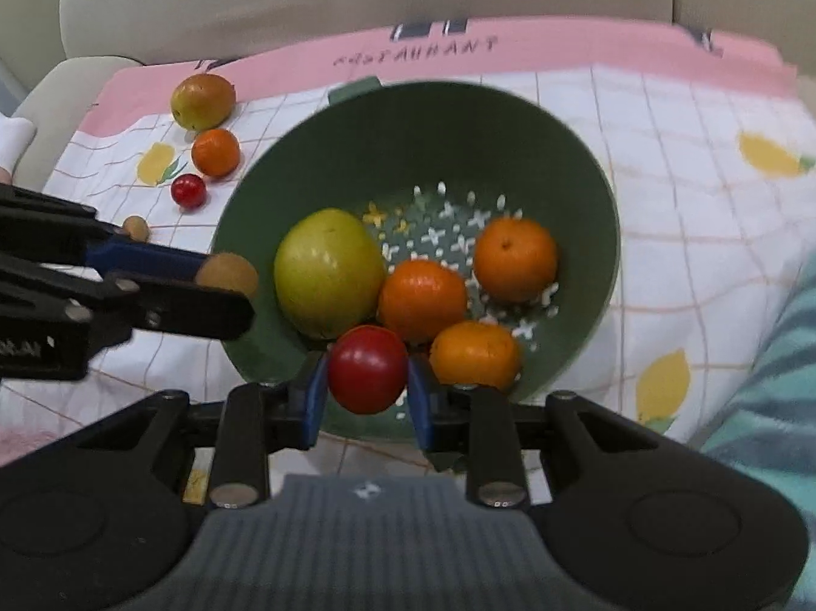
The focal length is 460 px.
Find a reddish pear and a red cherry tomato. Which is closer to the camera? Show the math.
Reddish pear: pixel (202, 102), depth ≈ 42.0 cm
Red cherry tomato: pixel (367, 369), depth ≈ 14.1 cm
Depths: 14.1 < 42.0
Answer: red cherry tomato
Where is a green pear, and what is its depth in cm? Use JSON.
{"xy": [327, 273], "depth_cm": 23.3}
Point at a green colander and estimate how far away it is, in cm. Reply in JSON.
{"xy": [587, 164], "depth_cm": 19.9}
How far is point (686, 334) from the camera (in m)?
0.201
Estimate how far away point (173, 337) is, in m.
0.295
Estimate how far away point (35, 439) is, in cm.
28.1
